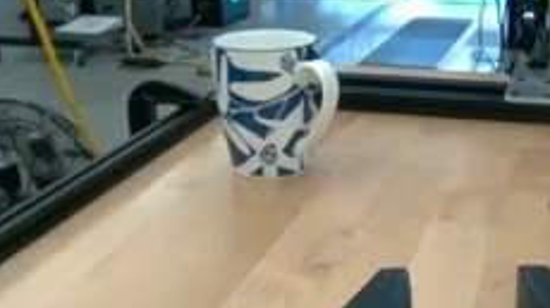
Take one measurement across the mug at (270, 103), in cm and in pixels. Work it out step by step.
Physical size ≈ 9.4 cm
Opposite edges: (219, 108), (338, 97)
Size in pixels = √((338 − 219)² + (108 − 97)²) = 120 px
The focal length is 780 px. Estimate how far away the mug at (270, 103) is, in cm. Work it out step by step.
Distance from the camera = focal length × physical size ÷ size in pixels = 780 × 9.4 ÷ 120 = 61.1 cm
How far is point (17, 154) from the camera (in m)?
1.781
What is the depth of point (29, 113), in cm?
176.9
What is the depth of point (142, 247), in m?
0.514
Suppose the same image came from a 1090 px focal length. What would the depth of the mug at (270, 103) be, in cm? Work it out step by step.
Distance from the camera = focal length × physical size ÷ size in pixels = 1090 × 9.4 ÷ 120 = 85.4 cm
